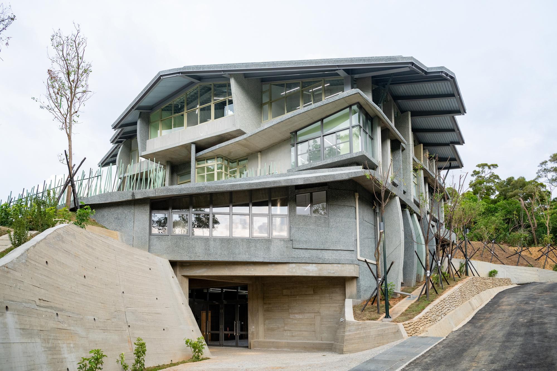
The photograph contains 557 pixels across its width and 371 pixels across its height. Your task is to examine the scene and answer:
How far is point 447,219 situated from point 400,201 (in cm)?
765

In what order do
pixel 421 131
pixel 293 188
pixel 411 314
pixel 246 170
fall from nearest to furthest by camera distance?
pixel 411 314 → pixel 293 188 → pixel 246 170 → pixel 421 131

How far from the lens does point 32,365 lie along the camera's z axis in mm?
8430

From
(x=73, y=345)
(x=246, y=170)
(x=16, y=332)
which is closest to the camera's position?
(x=16, y=332)

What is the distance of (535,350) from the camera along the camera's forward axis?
12242mm

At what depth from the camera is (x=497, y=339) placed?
14.1 meters

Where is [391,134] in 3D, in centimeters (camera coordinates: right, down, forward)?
(599, -274, 2544)

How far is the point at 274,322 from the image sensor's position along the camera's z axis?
868 inches

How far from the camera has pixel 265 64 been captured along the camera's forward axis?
2358cm

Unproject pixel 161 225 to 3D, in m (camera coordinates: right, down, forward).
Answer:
(-4.87, 1.68, 19.88)

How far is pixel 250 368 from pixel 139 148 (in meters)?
18.4

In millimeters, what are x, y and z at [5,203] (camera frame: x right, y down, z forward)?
(-8235, 538, 14430)

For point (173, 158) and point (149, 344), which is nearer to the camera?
point (149, 344)

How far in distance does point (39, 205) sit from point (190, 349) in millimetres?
6540

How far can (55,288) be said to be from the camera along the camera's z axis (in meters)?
10.1

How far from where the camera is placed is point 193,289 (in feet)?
82.6

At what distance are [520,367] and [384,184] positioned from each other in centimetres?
1040

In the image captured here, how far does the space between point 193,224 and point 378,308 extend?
8.18 meters

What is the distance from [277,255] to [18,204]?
9879mm

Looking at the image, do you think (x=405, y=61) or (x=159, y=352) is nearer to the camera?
(x=159, y=352)

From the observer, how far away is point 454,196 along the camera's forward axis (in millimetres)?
24891

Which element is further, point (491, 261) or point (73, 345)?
point (491, 261)

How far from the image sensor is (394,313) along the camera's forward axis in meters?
17.9
